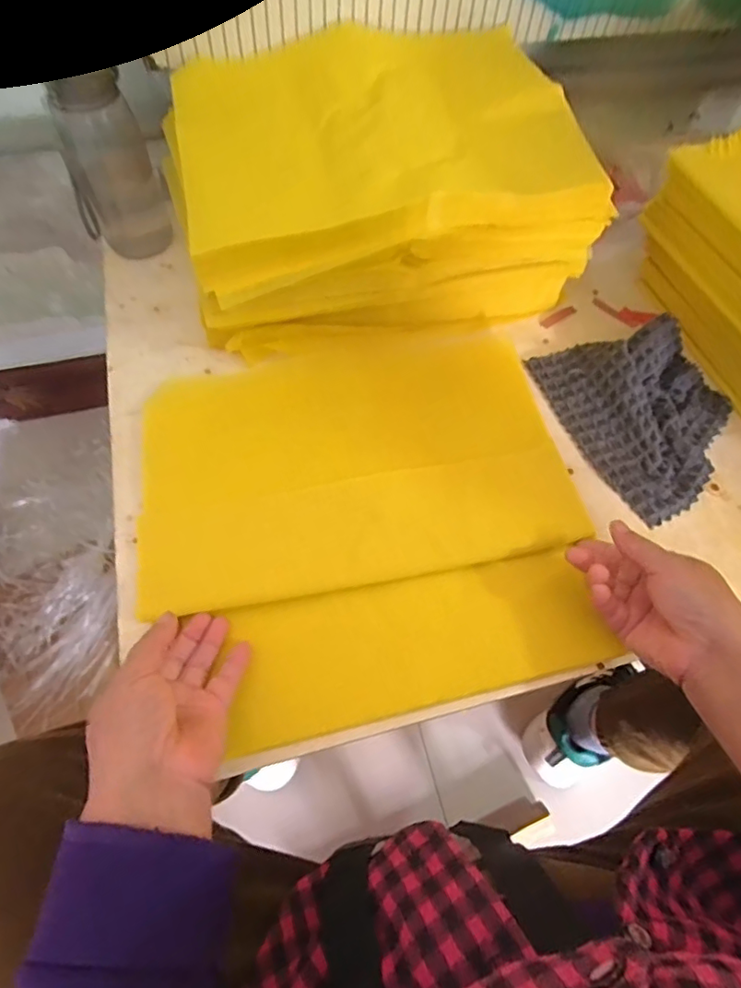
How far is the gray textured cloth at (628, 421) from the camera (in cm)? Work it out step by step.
Endpoints: (577, 344), (689, 509)
Actual span ≈ 18.2 cm
Span in the image = √((689 - 577)² + (509 - 344)²) = 199 px
Focal length ≈ 530 px
Distance from the camera = focal length × actual span / span in the image = 530 × 18.2 / 199 = 48.5 cm
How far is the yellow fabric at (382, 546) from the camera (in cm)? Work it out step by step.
Endpoints: (138, 617), (588, 512)
Actual span ≈ 38.8 cm
Span in the image = √((588 - 138)² + (617 - 512)²) = 462 px
Distance from the camera = focal length × actual span / span in the image = 530 × 38.8 / 462 = 44.5 cm
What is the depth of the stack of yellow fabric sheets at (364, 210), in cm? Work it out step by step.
Endpoints: (171, 190), (611, 190)
Actual span ≈ 43.8 cm
Span in the image = 611 - 171 = 440 px
Distance from the camera = focal length × actual span / span in the image = 530 × 43.8 / 440 = 52.8 cm
